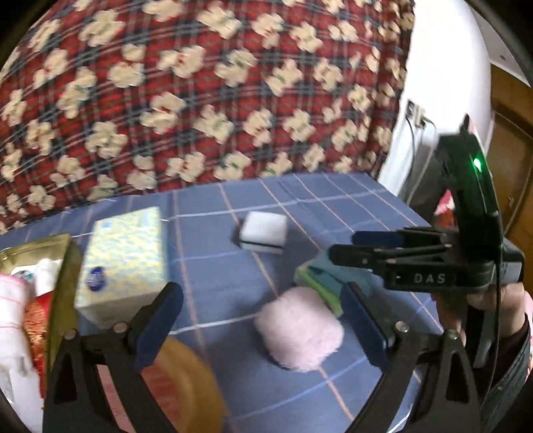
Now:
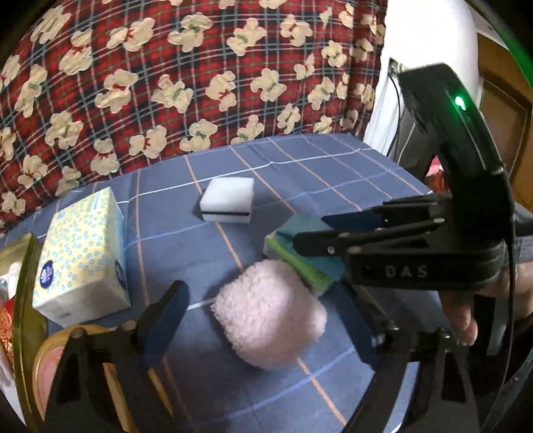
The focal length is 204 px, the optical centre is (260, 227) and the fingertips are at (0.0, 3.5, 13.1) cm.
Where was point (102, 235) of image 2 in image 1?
[158, 252]
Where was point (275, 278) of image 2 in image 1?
[307, 301]
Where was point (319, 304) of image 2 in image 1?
[338, 323]
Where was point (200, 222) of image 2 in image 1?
[238, 249]
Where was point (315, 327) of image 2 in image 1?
[334, 340]
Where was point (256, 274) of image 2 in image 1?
[291, 297]
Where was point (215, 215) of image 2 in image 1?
[252, 244]
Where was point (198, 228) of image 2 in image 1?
[237, 255]
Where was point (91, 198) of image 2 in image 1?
[140, 214]
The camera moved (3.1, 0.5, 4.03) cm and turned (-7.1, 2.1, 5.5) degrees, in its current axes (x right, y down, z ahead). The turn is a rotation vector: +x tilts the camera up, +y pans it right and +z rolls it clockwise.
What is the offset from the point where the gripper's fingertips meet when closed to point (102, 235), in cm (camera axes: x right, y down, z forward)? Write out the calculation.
Match in image 1: (158, 252)
Lens distortion: too large to triangulate
Depth ≈ 13.3 cm
Right of the camera ≈ -13.3 cm
Down from the camera ≈ 0.6 cm
From the fingertips = (right, down, depth) − fingertips = (-13.3, 0.6, 13.3) − (0.0, 3.5, 13.1) = (-13.3, -2.9, 0.2) cm
Between the fingers? no
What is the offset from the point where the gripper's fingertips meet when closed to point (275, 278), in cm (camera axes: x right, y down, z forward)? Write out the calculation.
Match in image 1: (307, 301)
Lens distortion: too large to triangulate
Depth ≈ 14.0 cm
Right of the camera = (x − centre x) × depth ÷ focal length = (275 − 260) × 14.0 ÷ 204 = 1.0 cm
Down from the camera = (y − centre y) × depth ÷ focal length = (278 − 227) × 14.0 ÷ 204 = 3.5 cm
From the fingertips = (right, down, depth) − fingertips = (1.0, 3.5, 14.0) − (0.0, 3.5, 13.1) = (1.0, 0.0, 0.9) cm
Between the fingers? maybe
